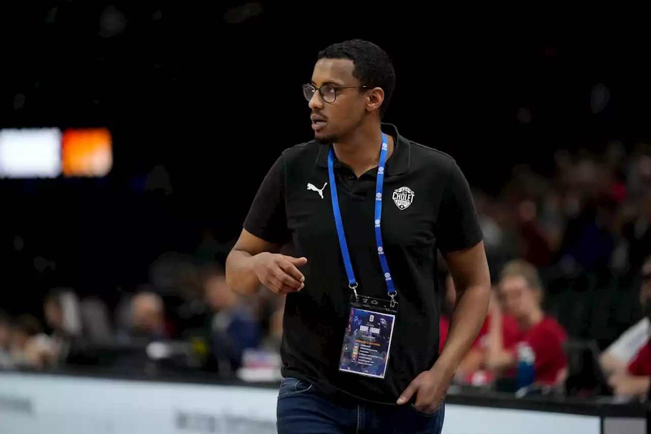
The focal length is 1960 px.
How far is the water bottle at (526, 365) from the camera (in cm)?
1043.0
